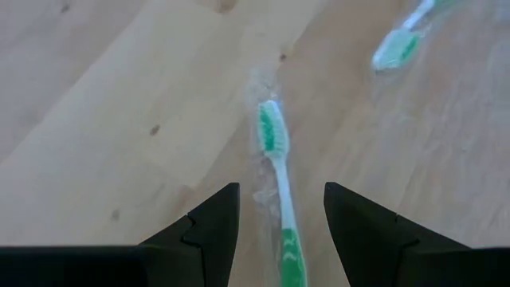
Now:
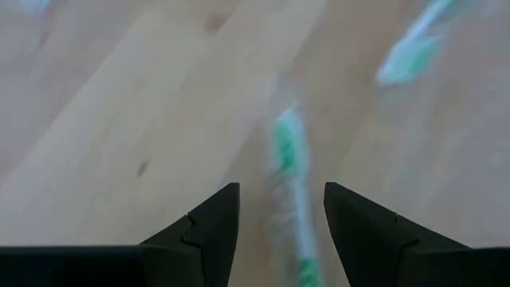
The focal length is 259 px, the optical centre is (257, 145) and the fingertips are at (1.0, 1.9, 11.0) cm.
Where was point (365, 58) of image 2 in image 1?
[360, 46]
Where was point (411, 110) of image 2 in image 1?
[398, 96]
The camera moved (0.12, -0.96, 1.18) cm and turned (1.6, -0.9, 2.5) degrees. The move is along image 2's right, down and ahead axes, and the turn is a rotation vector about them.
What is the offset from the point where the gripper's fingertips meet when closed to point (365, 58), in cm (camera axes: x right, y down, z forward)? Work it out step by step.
Same point in image 1: (360, 46)
Lens distortion: small
With the camera's turn undone = (360, 46) rotated by (-1.6, 0.9, -2.5) degrees = (359, 49)
Parallax in y = 49 - 58 = -9 px, too small to triangulate
Estimated depth ~ 14.5 cm
Right of the camera = (x - centre x) * depth / focal length = (365 - 257) * 14.5 / 259 = 6.0 cm
Down from the camera = (y - centre y) * depth / focal length = (58 - 145) * 14.5 / 259 = -4.9 cm
From the fingertips = (right, down, depth) - fingertips = (6.0, -4.9, 14.5) - (1.0, 1.9, 11.0) = (5.0, -6.8, 3.5) cm
If I closed now, would that point be between the fingertips? no
